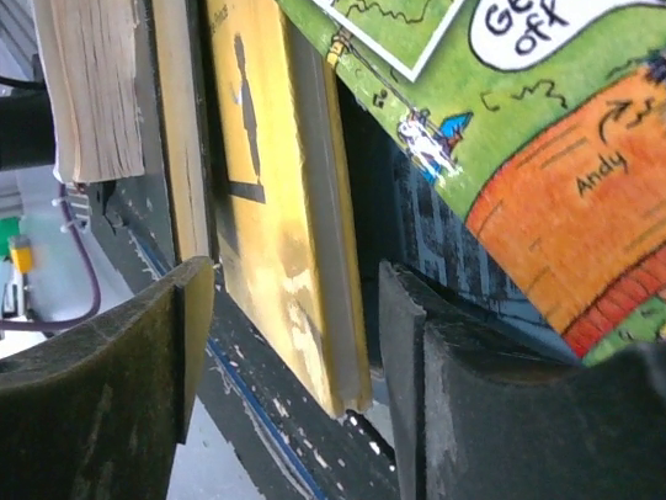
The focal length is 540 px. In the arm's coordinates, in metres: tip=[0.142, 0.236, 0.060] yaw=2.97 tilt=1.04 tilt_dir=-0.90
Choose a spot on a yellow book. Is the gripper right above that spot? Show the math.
Yellow book: pixel (271, 157)
Where the gripper would land: (294, 270)
Offset right in the image ≈ -0.008 m
Offset up in the image ≈ 0.031 m
Image right, in the arm's axes = (cos(yaw), sin(yaw)) = (cos(2.97), sin(2.97)) = (-0.985, 0.171)
Image up, in the arm's axes = (-sin(yaw), cos(yaw)) = (-0.171, -0.985)
Move = offset right × image right + offset up × image up = -0.008 × (-0.985, 0.171) + 0.031 × (-0.171, -0.985) = (0.003, -0.032) m
New position = tip + move = (0.142, 0.236) + (0.003, -0.032) = (0.145, 0.204) m
Length of the move = √(0.003² + (-0.032)²) = 0.032 m
Lined up (within 0.02 m)? 0.032 ≥ 0.02, so no
